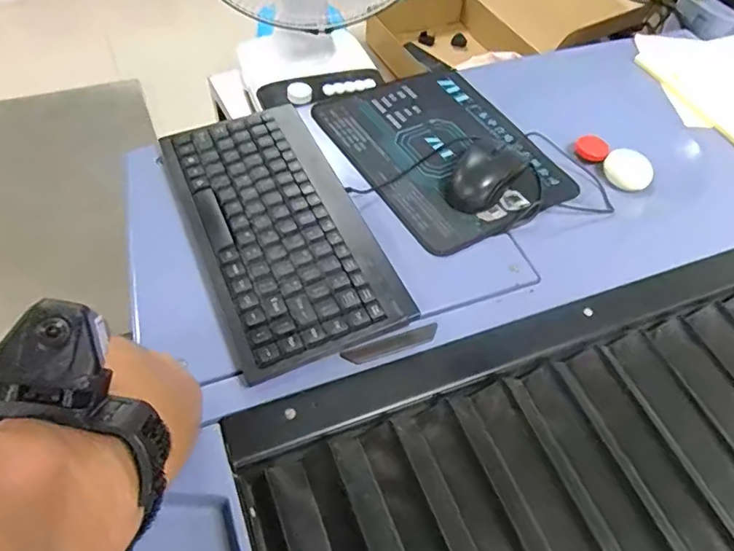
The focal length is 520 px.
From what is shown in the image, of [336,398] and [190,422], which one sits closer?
[190,422]

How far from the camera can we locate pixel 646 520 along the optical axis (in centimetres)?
39.1

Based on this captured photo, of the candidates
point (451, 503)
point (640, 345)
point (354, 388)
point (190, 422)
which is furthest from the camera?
point (640, 345)

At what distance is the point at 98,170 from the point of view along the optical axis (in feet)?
3.570

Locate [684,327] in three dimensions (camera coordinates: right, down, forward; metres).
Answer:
(0.294, 0.048, 0.487)

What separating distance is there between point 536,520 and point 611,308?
0.206 metres

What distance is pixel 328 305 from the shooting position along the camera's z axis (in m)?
0.425

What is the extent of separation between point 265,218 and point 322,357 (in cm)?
14.4

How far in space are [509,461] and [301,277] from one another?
22.0 cm

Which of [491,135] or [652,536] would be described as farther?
[491,135]

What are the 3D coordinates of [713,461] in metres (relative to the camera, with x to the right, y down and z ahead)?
(0.275, 0.148, 0.417)

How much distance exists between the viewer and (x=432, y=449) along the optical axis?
0.401 meters

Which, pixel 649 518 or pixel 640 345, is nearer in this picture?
pixel 649 518

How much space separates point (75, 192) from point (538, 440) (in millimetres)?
1039

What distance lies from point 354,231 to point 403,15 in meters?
1.002

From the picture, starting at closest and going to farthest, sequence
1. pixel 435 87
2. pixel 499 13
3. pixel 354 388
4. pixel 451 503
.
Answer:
pixel 451 503, pixel 354 388, pixel 435 87, pixel 499 13

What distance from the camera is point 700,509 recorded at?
39.5cm

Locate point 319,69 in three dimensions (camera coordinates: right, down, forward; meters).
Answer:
(-0.098, -0.423, 1.078)

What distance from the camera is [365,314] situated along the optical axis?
420 mm

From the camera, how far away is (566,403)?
0.433 metres

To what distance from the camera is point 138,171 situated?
522 millimetres

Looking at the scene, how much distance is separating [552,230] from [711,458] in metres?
0.237

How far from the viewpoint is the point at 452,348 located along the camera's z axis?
17.49 inches
